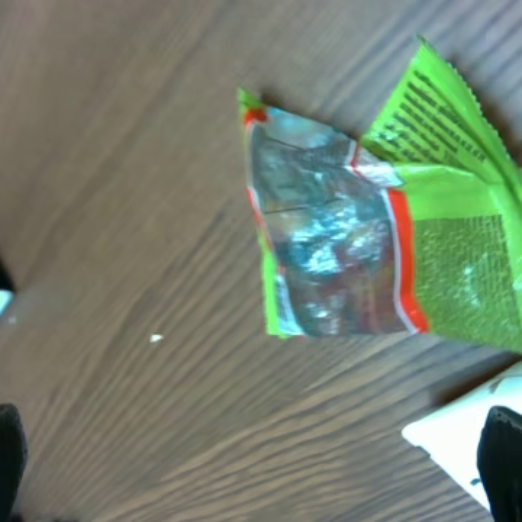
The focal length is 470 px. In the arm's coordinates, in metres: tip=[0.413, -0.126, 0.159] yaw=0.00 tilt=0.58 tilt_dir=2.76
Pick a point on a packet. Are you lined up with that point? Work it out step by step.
Packet: at (409, 225)
Spot straight below the gripper: (415, 276)
Gap right in the picture ≈ -0.005 m
Gap up in the picture ≈ 0.023 m
Picture right, in the arm's axes = (cos(yaw), sin(yaw)) = (cos(0.00), sin(0.00)) = (1.000, 0.000)
Picture up, in the arm's axes = (-sin(yaw), cos(yaw)) = (0.000, 1.000)
Move = gap right · picture right + gap up · picture up = -0.005 · (1.000, 0.000) + 0.023 · (0.000, 1.000) = (-0.005, 0.023) m
Target = tip + move = (0.413, -0.126) + (-0.005, 0.023) = (0.408, -0.103) m
Distance to move = √((-0.005)² + 0.023²) = 0.024 m
Lined up (within 0.02 m)? 0.024 ≥ 0.02, so no
